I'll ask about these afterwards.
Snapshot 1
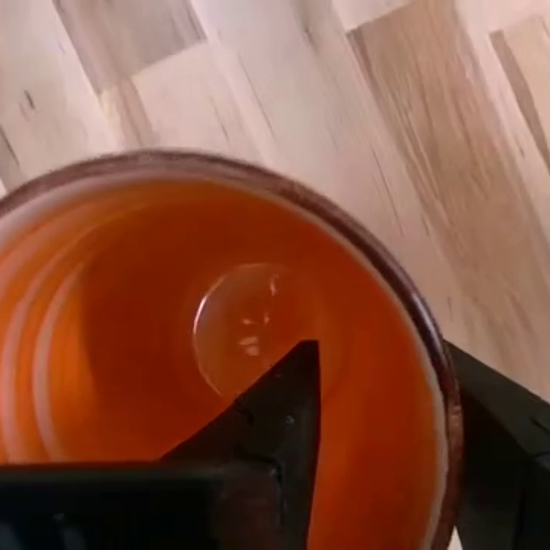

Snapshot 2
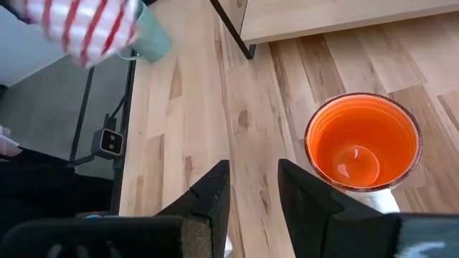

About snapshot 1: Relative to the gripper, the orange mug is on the left.
